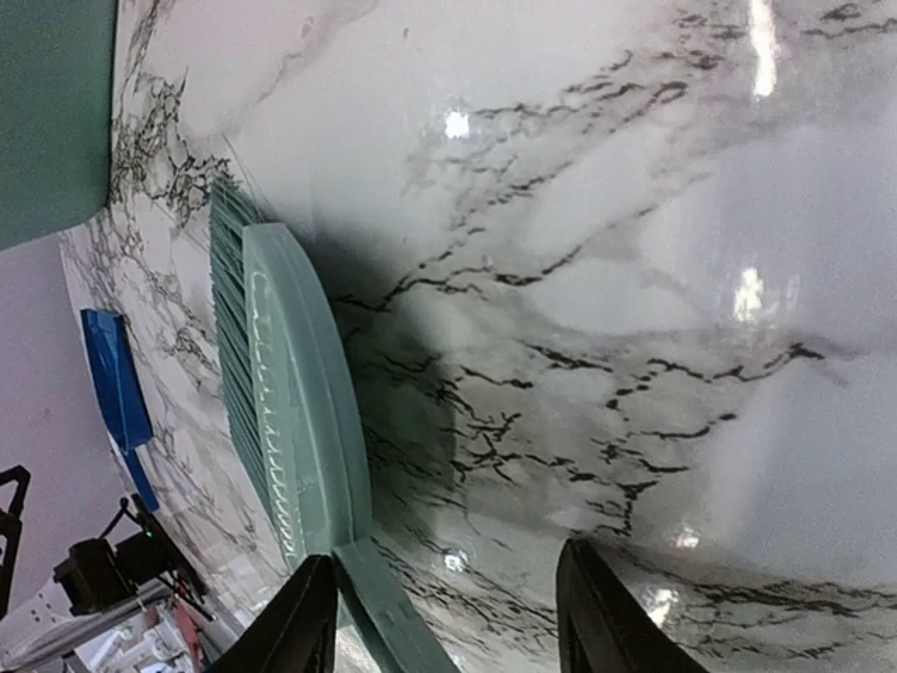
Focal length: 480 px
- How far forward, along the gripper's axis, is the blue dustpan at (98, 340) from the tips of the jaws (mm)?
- about 261 mm
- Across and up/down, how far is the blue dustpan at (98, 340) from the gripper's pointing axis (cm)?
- left: 30.2 cm and down: 7.6 cm
